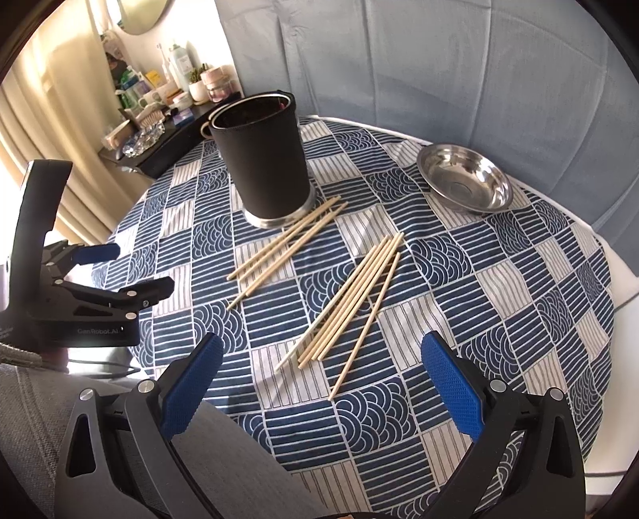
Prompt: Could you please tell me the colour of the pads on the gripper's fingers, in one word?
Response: Blue

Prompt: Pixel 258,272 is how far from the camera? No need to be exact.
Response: The camera is 314 mm from pixel 258,272.

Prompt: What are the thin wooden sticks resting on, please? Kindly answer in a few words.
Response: The patterned tablecloth

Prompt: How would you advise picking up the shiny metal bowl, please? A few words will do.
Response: Grip it gently by the rim

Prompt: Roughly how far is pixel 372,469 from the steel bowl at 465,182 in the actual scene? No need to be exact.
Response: They're about 439 mm apart.

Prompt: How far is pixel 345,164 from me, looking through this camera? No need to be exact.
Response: Pixel 345,164 sits about 407 mm away.

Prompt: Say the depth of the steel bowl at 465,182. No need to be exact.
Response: 355 mm.

